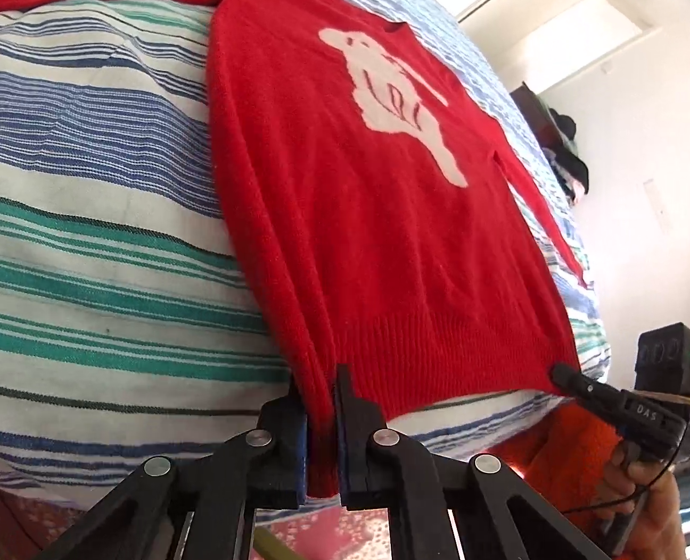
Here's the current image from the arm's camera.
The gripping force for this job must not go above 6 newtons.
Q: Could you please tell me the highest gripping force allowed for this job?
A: 6 newtons
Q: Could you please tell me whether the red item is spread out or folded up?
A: Spread out
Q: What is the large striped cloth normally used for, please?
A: Covering a bed
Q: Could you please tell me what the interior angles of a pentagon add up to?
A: The interior angles of a pentagon add up to 540 degrees.
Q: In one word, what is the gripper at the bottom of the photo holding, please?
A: Sweater
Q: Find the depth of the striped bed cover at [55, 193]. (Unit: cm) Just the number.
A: 7.7
